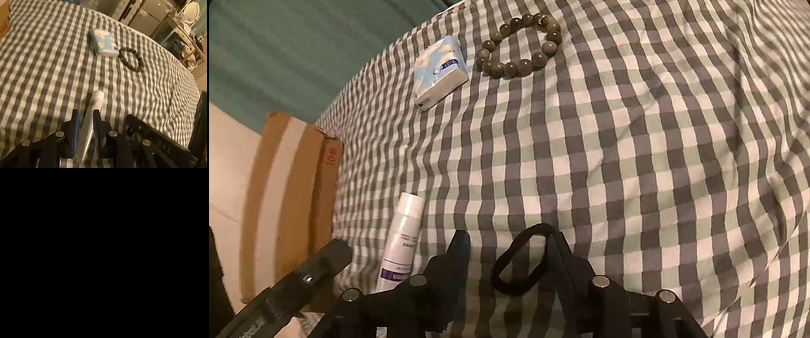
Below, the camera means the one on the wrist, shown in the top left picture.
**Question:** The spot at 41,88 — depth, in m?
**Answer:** ~0.158 metres

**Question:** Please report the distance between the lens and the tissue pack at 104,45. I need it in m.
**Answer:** ~0.232 metres

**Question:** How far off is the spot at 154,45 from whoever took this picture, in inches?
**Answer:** ~13.3 inches

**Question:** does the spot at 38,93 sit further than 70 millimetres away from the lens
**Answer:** yes

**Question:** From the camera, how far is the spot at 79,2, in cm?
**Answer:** ~111.1 centimetres

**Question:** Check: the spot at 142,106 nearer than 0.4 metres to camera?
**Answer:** yes

